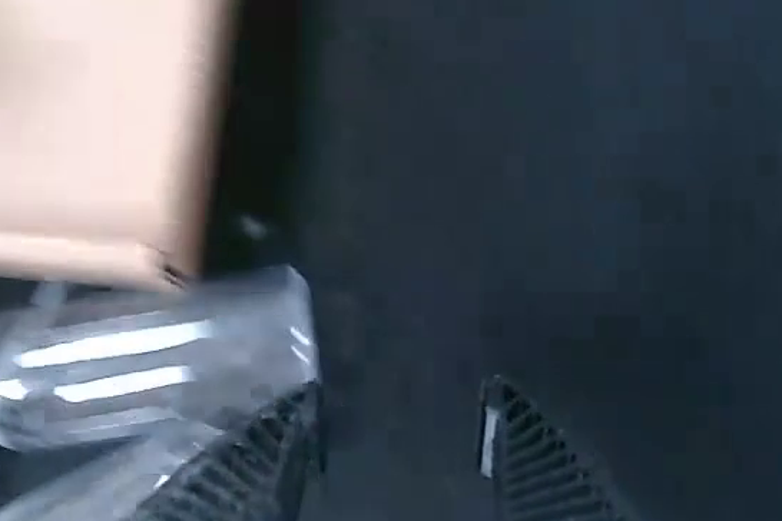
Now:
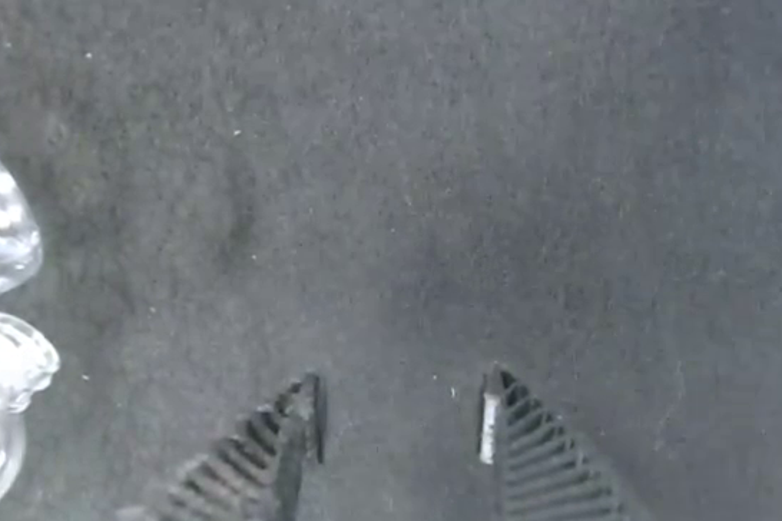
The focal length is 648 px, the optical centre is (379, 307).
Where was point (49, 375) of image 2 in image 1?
hidden
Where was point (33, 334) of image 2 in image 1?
hidden
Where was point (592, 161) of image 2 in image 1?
[705, 421]
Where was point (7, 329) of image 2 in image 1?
hidden
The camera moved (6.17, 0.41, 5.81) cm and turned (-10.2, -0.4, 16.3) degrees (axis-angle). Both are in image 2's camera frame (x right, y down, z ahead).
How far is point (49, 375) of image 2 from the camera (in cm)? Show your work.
In image 1: hidden, so can't triangulate
Estimated depth ≈ 16.3 cm
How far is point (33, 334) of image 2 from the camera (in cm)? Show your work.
In image 1: hidden, so can't triangulate
Estimated depth ≈ 15.6 cm
